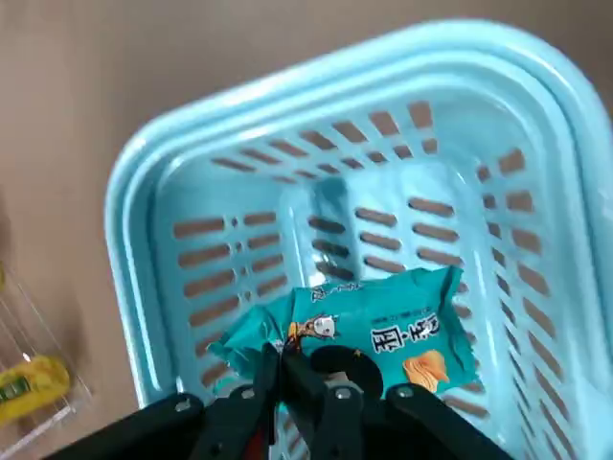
farther target (point (488, 212), point (554, 287)): point (488, 212)
point (79, 382) → point (488, 212) length: 54.0 cm
point-to-point distance point (554, 287)–point (468, 410): 21.4 cm
